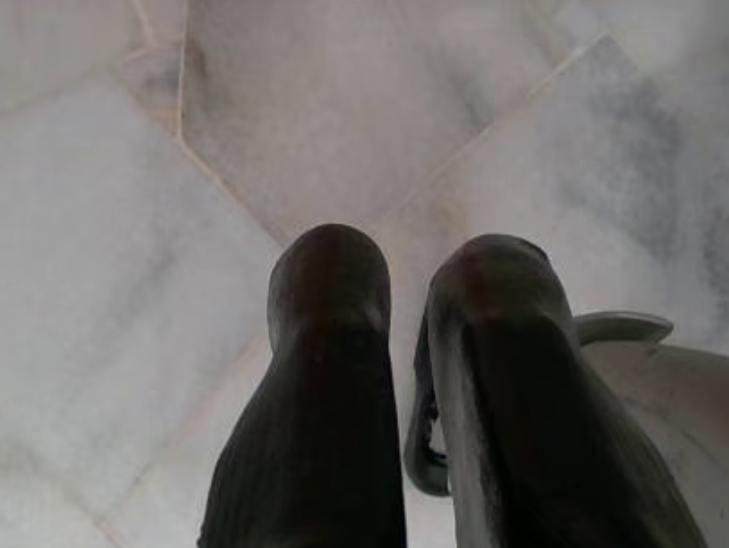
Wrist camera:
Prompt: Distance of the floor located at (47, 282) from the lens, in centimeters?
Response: ~65 cm

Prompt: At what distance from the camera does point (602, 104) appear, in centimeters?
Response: ~64 cm

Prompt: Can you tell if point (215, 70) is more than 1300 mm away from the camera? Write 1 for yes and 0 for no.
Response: 0

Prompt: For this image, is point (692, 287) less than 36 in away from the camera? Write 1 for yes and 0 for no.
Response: 1

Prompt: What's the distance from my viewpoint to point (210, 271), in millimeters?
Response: ~646 mm

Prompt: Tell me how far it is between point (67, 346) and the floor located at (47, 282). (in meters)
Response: ~0.06 m

